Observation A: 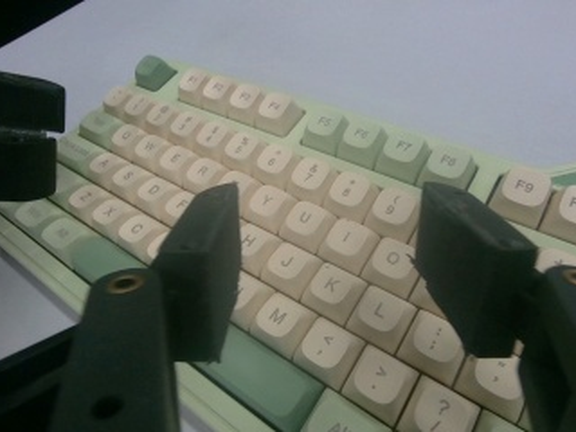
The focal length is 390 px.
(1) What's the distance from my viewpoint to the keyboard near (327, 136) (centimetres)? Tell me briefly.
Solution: 17.1 cm from the camera.
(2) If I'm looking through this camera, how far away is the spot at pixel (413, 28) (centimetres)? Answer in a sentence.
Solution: The spot at pixel (413, 28) sits about 28.0 cm away.
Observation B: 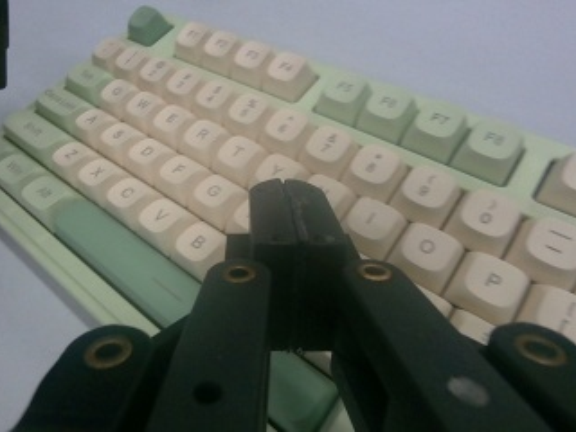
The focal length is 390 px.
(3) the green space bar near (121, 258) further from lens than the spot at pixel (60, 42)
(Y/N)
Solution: N
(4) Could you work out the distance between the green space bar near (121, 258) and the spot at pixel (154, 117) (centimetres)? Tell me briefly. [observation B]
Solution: approx 6.8 cm
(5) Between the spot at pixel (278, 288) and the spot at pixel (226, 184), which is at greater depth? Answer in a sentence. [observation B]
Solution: That's the spot at pixel (226, 184).
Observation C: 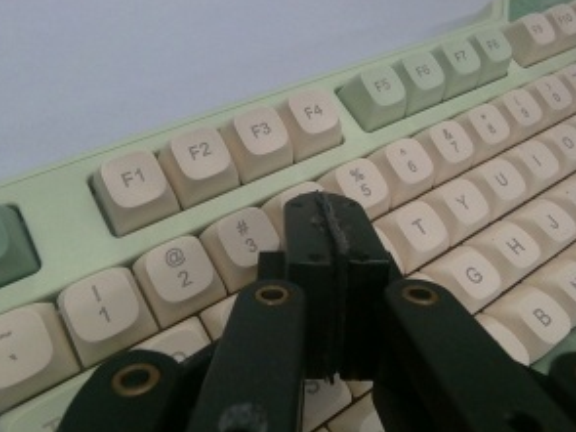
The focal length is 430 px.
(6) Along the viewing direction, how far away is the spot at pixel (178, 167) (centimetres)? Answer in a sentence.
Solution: I'd estimate 11.0 cm.
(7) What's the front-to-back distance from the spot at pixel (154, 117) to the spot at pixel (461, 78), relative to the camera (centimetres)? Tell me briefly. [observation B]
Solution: Looks like 5.0 cm.
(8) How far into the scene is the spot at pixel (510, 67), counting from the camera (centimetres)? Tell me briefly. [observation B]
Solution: Around 21.8 cm.
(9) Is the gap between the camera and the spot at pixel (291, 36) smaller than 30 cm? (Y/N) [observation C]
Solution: Y
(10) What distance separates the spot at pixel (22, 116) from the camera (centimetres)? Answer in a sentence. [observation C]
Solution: The camera is 15.5 cm from the spot at pixel (22, 116).
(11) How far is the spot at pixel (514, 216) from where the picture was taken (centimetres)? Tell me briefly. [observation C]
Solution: 13.6 cm from the camera.
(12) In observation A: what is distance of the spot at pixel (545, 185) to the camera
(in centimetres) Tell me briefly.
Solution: Looks like 13.3 cm.
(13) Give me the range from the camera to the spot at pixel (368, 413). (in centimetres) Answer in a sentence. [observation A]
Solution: It's roughly 11.4 cm from the lens.
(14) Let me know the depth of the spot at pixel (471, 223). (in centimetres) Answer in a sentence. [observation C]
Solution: The spot at pixel (471, 223) sits about 12.8 cm away.
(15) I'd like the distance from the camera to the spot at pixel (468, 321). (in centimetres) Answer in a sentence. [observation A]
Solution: It's roughly 7.7 cm from the lens.
